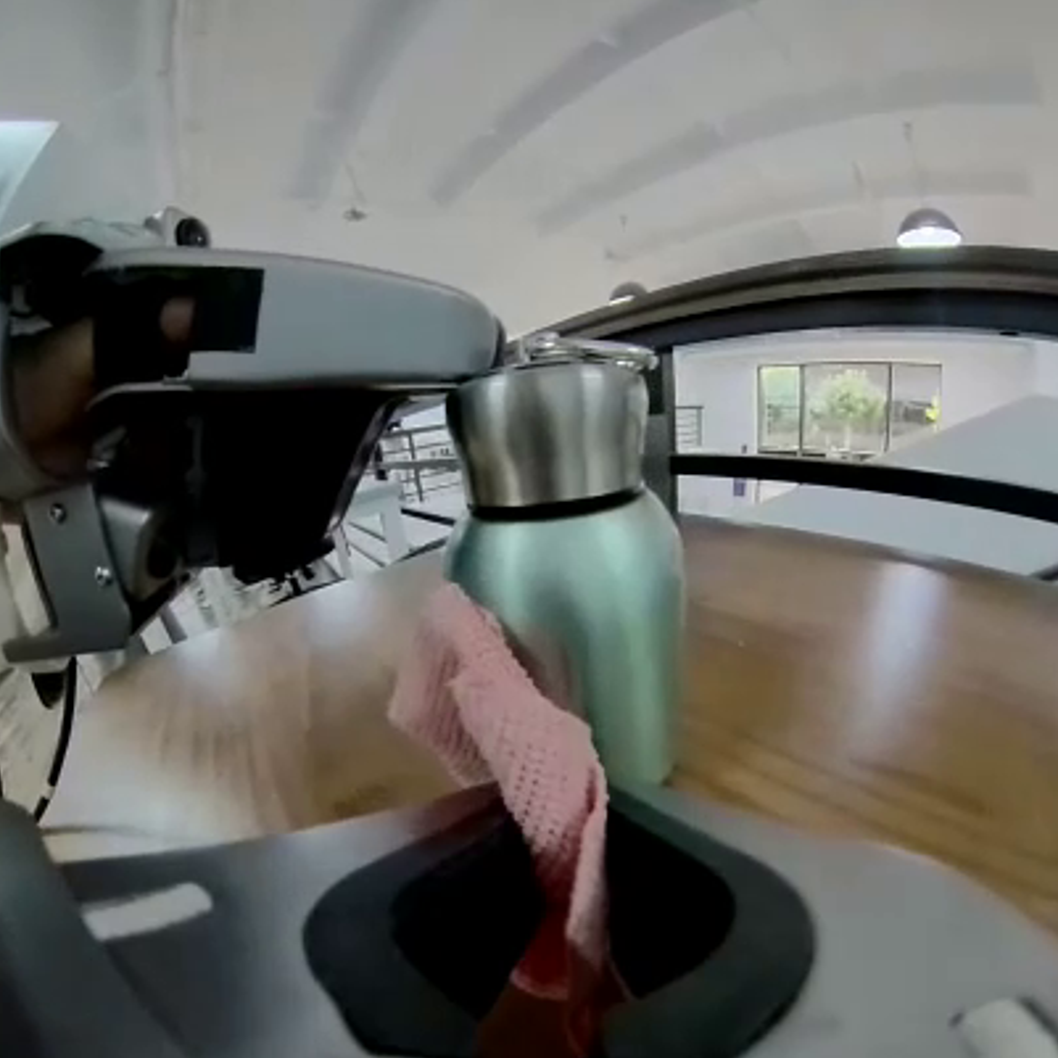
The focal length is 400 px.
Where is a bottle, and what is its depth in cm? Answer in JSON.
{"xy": [563, 544], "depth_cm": 9.1}
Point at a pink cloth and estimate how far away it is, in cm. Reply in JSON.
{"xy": [558, 779], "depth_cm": 7.4}
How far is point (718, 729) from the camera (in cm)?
16.1
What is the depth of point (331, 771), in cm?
15.7
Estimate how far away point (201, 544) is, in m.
0.122
